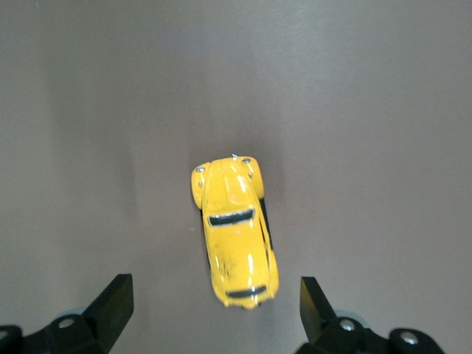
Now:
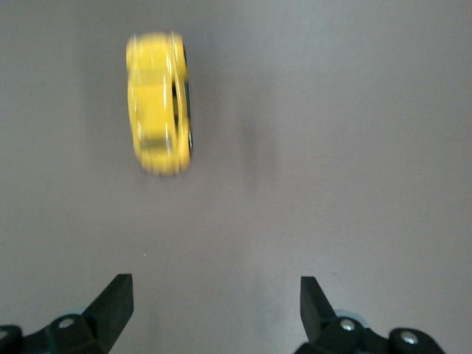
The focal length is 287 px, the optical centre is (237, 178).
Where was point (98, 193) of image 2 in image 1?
[135, 332]
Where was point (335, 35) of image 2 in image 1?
[410, 149]
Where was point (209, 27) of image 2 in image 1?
[264, 140]
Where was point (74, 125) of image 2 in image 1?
[105, 254]
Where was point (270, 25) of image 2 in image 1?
[336, 138]
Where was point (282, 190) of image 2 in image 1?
hidden
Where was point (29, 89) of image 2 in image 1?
[49, 213]
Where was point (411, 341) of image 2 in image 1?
on the gripper
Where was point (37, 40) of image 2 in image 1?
[57, 155]
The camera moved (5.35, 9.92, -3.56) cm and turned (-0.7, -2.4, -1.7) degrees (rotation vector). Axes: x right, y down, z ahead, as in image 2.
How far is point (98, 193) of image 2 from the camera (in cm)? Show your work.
In image 1: (135, 332)
Lens distortion: small
Corrected for the turn = (135, 332) rotated by (0.7, 2.4, 1.7) degrees = (145, 323)
Shift in y = 323 - 193 = 130 px
Pixels from centre = 323 - 178 = 145 px
Depth = (focal length × move down - pixels from centre × move ahead) / shift = (287 × 9.92 - 145 × (-3.56)) / 130 = (2847.04 - (-516.2)) / 130 = 3363.24 / 130 = 25.9 cm
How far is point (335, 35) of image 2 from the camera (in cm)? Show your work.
In image 1: (410, 149)
Lens distortion: small
Corrected for the turn = (410, 149) rotated by (0.7, 2.4, 1.7) degrees = (428, 150)
Shift in y = 150 - 35 = 115 px
Pixels from centre = 150 - 178 = -28 px
Depth = (focal length × move down - pixels from centre × move ahead) / shift = (287 × 9.92 - (-28) × (-3.56)) / 115 = (2847.04 - 99.68) / 115 = 2747.36 / 115 = 23.9 cm
